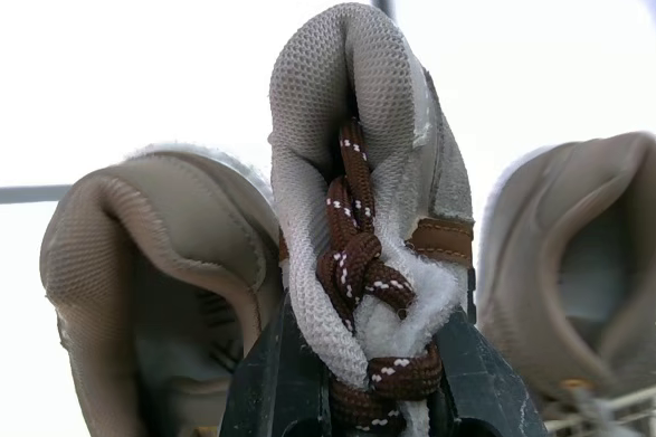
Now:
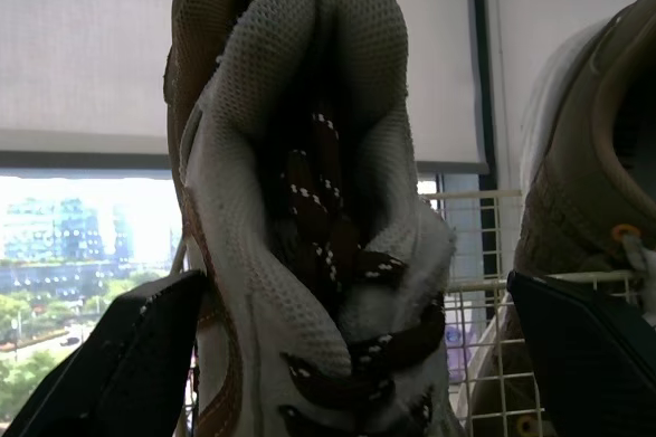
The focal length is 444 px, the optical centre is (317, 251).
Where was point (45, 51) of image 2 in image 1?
out of view
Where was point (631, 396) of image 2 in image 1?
on the gripper
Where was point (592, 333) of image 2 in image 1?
on the gripper
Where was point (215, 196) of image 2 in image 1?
moved
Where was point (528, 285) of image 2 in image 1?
on the gripper
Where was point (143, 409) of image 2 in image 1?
on the gripper
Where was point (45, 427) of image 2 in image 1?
on the gripper
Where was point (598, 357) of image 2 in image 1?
on the gripper
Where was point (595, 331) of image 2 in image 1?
on the gripper
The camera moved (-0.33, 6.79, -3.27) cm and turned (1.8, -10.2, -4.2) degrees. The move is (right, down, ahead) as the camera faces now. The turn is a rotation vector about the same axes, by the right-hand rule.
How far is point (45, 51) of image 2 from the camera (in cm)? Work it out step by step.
In image 1: out of view, so can't triangulate
Estimated depth ≈ 77.7 cm
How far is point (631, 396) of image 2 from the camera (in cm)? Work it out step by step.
In image 1: it moves with the camera, so can't triangulate
Estimated depth ≈ 6.4 cm
